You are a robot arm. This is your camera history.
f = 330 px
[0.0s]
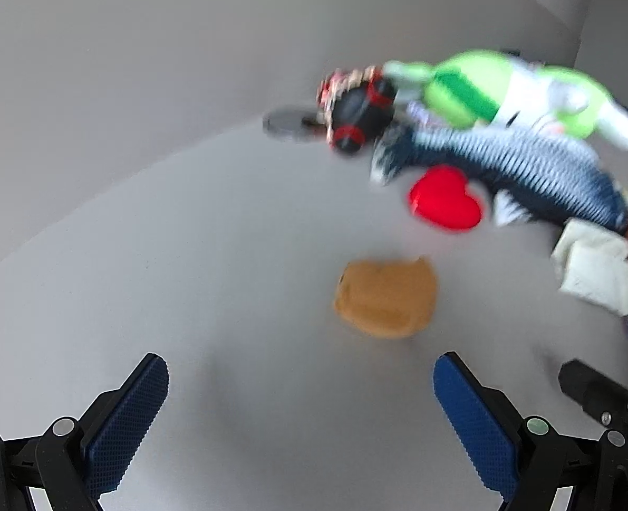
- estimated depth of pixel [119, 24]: 14.9cm.
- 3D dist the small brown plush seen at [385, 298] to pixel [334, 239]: 7.1cm.
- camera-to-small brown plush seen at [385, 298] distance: 14.0cm.
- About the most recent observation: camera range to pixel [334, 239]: 20.2cm.
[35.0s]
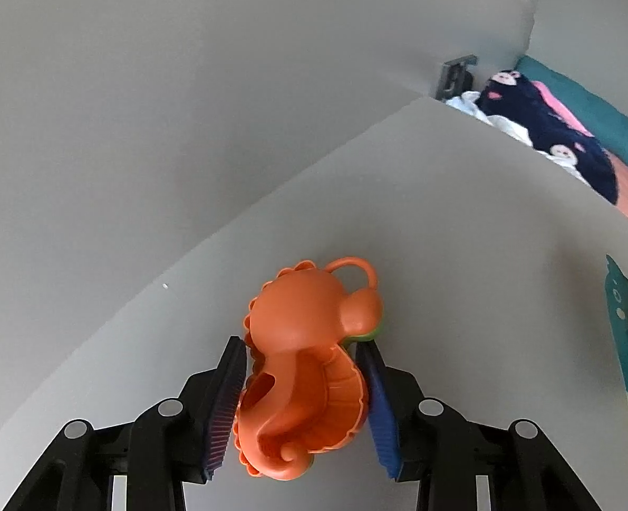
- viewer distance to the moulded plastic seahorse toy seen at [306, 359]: 9.9cm.
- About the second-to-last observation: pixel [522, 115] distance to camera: 21.0cm.
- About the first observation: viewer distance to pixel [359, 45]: 31.4cm.
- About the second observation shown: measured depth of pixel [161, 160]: 12.2cm.
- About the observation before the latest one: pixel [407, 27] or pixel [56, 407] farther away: Pixel [407, 27].
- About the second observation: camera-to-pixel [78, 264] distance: 10.8cm.
